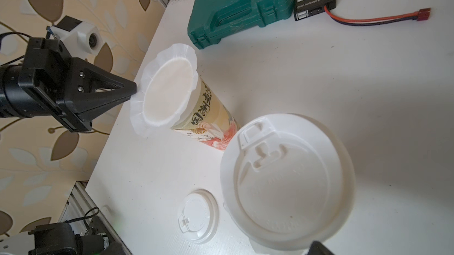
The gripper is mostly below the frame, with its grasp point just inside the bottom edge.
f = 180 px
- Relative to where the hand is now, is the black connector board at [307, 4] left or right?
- right
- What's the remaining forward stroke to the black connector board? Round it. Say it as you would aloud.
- thirty-five centimetres
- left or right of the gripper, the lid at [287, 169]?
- right
